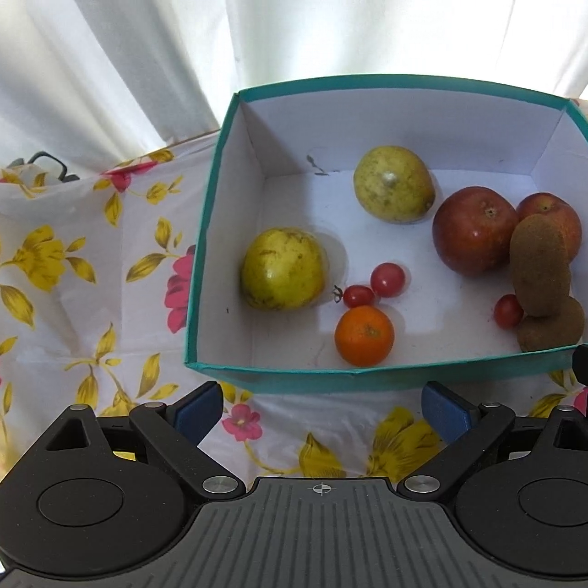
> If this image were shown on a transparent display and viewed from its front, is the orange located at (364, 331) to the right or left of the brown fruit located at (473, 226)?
left
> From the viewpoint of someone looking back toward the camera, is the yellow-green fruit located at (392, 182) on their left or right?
left
